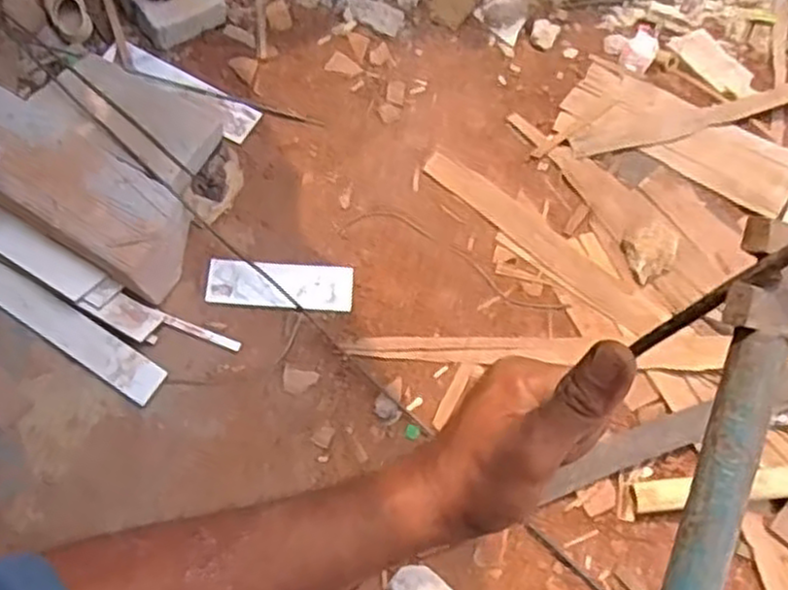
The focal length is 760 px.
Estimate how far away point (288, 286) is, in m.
1.52
